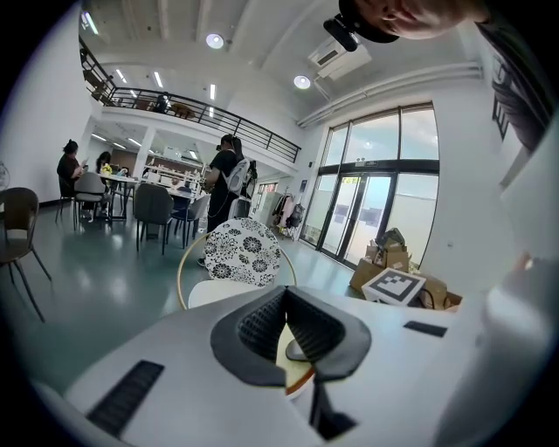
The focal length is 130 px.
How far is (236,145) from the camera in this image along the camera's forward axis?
4.174ft

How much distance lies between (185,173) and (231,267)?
4287 millimetres

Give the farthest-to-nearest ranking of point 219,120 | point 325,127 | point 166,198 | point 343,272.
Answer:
1. point 325,127
2. point 219,120
3. point 343,272
4. point 166,198

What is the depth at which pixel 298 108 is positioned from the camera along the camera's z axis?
4266 mm

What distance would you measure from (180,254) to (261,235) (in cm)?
141.9

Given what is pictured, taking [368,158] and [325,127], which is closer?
[368,158]

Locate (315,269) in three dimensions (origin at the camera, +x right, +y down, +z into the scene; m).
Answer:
(0.648, 0.875, 2.389)

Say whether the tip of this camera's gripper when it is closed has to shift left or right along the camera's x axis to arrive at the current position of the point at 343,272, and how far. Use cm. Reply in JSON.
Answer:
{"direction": "right", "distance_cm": 129.0}

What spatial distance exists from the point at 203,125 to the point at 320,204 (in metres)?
4.45

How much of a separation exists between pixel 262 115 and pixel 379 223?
5.06 m

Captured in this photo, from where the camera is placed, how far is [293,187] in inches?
191.67

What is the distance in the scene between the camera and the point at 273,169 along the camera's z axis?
4.92m

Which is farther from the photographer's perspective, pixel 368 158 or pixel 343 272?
pixel 368 158

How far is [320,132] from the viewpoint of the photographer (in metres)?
4.14

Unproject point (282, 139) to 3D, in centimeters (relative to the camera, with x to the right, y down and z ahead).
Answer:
(3.9, -321.1, 454.0)

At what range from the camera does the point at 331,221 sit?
368.7 centimetres

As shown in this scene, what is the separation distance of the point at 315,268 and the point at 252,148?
4126 mm

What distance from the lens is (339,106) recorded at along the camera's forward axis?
3.13 meters

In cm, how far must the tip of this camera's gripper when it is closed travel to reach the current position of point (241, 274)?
62.4

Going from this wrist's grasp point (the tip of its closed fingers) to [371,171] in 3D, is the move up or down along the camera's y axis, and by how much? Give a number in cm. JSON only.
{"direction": "up", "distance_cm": 133.9}

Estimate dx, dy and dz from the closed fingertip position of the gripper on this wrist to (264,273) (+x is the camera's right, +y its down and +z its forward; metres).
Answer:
(-0.101, 0.218, 0.571)

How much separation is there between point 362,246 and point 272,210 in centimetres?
309.1

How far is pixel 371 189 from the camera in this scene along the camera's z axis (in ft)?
9.30

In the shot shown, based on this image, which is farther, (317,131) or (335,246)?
(317,131)

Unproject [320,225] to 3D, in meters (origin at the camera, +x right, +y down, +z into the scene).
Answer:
(1.207, 0.072, 3.948)

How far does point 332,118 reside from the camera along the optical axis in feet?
12.18

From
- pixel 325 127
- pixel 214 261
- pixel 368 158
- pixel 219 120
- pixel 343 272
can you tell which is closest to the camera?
pixel 214 261
